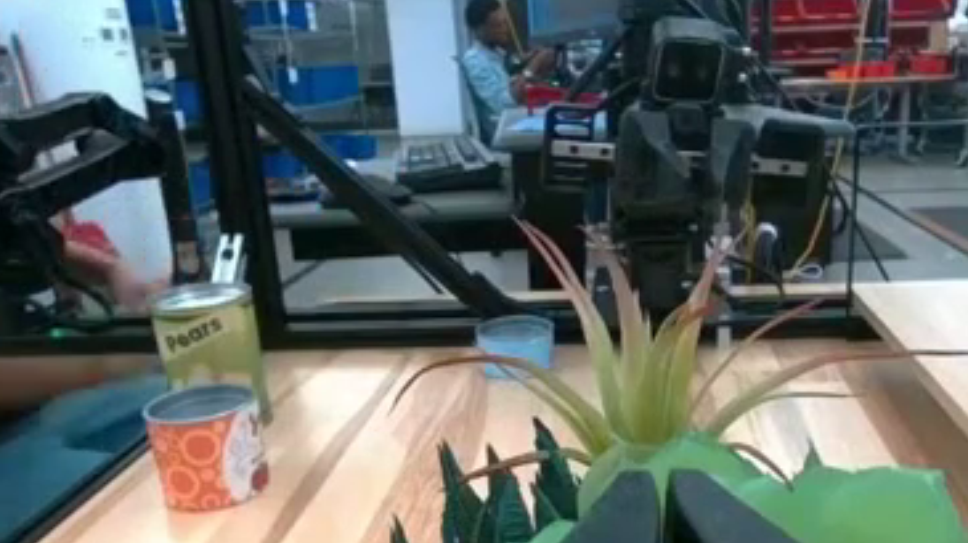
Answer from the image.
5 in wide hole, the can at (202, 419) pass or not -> yes
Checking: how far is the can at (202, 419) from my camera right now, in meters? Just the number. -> 0.489
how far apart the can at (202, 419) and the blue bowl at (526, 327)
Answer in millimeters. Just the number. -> 321
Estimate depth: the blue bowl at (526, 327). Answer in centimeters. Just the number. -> 75.7
